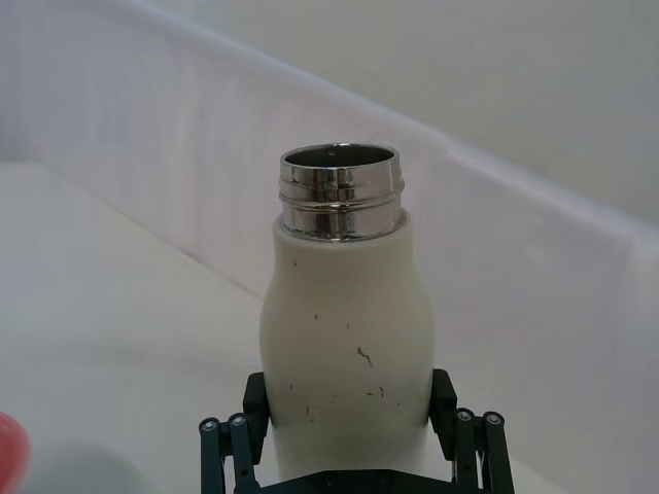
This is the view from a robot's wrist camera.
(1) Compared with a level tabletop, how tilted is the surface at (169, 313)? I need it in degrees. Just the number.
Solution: 0
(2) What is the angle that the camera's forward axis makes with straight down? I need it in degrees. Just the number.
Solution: 72
